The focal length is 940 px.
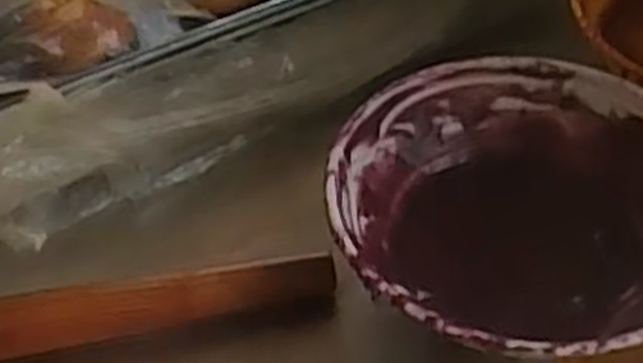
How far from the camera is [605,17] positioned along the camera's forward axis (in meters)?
0.702

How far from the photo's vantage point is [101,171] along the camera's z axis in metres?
0.613

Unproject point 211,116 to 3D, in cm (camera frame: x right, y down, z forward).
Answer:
(-7.5, -4.4, 63.9)

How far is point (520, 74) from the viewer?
58.5 centimetres

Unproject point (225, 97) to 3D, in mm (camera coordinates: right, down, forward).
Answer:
(-65, -57, 639)

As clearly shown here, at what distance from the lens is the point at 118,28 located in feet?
2.243

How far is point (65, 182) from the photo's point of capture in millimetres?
606

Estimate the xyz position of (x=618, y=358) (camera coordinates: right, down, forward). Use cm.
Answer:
(16.8, 10.0, 53.5)

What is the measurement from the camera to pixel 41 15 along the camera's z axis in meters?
0.671

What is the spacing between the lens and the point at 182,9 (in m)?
0.673

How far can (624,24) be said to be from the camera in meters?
0.706

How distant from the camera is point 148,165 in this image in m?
0.642
